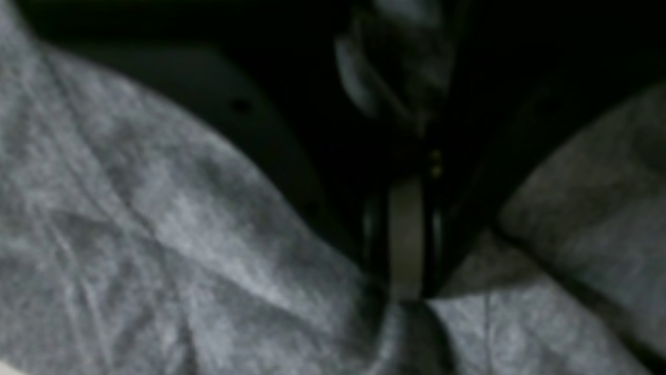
For the log: distance between the surface at column 583, row 172 and the surface at column 646, row 347? Roughly is fine. about 0.05 metres
For the log: distance between the surface at column 556, row 299 and the surface at column 664, row 285? Roughly is fine. about 0.03 metres
For the log: distance between the surface at column 607, row 283 and the surface at column 664, row 164? Roughly is fine. about 0.03 metres
How far does the surface at column 607, row 283 lie from the point of view of this shot? Roughly is fine. about 0.10 metres
